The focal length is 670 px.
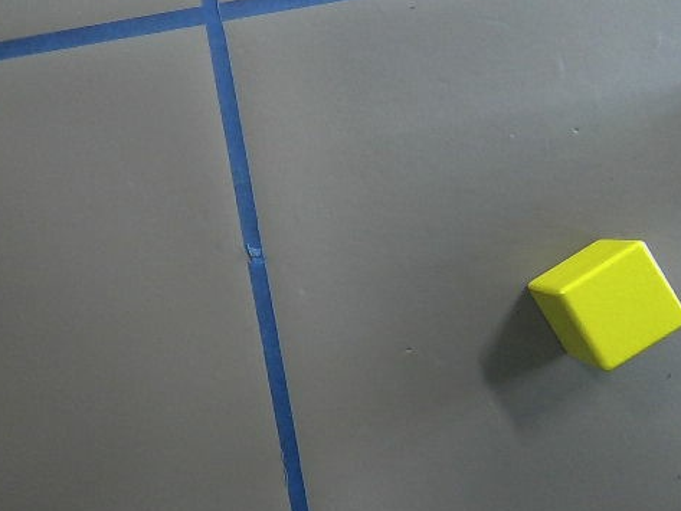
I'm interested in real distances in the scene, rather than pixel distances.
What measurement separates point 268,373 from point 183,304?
6.2 centimetres

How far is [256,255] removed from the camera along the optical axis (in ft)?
1.23

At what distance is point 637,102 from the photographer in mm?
384

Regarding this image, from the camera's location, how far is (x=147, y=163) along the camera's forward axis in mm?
368

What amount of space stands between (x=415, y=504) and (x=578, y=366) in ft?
0.40

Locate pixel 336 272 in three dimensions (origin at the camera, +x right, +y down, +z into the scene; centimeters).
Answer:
(-0.3, 1.0, 37.7)

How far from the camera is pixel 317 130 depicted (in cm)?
37.4

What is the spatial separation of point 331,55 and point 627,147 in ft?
0.56

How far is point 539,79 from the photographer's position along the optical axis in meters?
0.38

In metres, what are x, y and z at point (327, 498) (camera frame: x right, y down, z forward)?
(-0.007, 0.140, 0.381)

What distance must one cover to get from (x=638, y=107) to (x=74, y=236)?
322 millimetres

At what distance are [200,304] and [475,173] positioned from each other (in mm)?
170

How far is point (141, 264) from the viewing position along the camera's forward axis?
0.37 m

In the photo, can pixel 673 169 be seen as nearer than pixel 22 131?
No

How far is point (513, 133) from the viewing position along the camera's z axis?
381mm

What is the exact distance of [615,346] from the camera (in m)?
0.34

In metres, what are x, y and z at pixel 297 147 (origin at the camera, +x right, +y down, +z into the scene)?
(-0.024, -0.060, 0.373)

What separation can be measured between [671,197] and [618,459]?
15.2cm

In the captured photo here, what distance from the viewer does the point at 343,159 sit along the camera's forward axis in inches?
14.77
